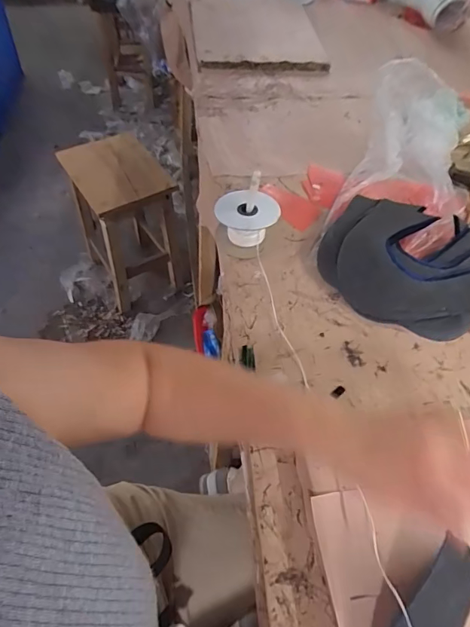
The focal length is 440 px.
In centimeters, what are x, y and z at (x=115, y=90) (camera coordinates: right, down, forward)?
(-60.5, -113.1, 222.9)

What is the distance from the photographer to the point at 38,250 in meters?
1.630

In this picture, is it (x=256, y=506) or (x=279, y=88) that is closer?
(x=256, y=506)

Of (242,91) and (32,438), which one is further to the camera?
(242,91)

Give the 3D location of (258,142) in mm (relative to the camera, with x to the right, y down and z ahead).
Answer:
(44, -315, 809)

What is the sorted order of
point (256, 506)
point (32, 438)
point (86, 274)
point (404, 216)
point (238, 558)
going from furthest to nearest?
1. point (86, 274)
2. point (404, 216)
3. point (238, 558)
4. point (256, 506)
5. point (32, 438)

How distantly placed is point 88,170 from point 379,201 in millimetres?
857

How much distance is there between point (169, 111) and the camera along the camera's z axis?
85.11 inches

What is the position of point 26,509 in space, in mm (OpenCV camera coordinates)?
(-118, 111, 250)

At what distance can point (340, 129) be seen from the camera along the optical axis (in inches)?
32.59

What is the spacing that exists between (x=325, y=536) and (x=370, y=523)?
0.141 feet

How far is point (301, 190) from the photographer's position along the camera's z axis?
731 millimetres

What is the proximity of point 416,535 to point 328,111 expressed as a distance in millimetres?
777

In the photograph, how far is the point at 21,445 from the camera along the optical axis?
258 millimetres

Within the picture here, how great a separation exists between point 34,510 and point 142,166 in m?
1.150

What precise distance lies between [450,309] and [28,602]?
0.520m

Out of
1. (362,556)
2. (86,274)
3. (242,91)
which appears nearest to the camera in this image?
(362,556)

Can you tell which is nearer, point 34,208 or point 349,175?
point 349,175

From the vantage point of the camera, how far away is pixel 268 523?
16.80 inches

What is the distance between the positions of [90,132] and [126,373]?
1.942m

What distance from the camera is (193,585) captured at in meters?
0.531

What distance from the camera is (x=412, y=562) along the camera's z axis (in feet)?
1.283

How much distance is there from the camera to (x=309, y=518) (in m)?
0.420
